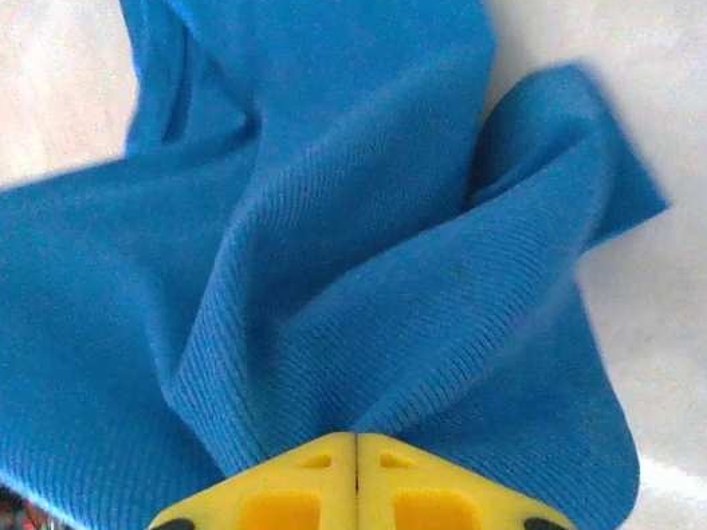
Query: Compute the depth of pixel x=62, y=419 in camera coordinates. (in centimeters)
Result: Depth: 11 cm.
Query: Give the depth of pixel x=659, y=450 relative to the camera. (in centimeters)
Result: About 19 cm from the camera.
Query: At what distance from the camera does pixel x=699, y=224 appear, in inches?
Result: Its depth is about 7 in.
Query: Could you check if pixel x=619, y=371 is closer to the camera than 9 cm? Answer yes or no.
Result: no
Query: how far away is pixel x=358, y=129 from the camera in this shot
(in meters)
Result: 0.16 m from the camera.
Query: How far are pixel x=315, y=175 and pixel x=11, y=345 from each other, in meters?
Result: roughly 0.09 m
